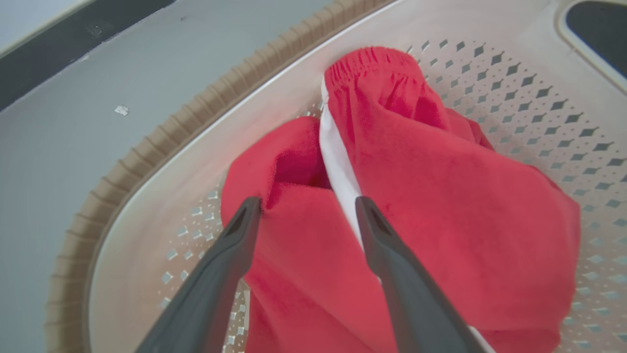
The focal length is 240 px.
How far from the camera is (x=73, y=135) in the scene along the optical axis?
24.6cm

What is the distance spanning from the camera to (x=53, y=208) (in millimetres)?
222

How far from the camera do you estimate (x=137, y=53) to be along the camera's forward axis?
0.917ft

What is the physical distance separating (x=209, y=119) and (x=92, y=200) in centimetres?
5.8

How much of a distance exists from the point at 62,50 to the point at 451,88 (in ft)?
1.39

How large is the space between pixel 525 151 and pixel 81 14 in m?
0.46

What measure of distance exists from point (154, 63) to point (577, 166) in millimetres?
395

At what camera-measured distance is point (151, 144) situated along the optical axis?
0.332 ft

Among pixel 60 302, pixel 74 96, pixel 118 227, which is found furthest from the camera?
pixel 74 96

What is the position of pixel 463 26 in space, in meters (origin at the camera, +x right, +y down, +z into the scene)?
(0.089, -0.086, 0.137)

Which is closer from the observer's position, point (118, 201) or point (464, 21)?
point (118, 201)

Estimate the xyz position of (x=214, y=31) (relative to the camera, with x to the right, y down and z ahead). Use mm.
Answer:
(-121, -173, 290)

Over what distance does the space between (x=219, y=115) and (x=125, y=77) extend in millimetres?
244

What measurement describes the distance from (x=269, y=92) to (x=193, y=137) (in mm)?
44

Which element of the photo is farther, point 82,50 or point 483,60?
point 82,50

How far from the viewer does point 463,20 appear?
0.443ft

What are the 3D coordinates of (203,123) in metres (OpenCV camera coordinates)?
(-0.052, -0.022, 0.112)

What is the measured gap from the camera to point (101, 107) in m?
0.26

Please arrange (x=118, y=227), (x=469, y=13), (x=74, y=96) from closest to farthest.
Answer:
(x=118, y=227), (x=469, y=13), (x=74, y=96)

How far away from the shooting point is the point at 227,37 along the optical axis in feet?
0.94

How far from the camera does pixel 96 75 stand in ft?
0.88

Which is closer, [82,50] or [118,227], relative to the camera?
[118,227]

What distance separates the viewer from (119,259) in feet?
0.37
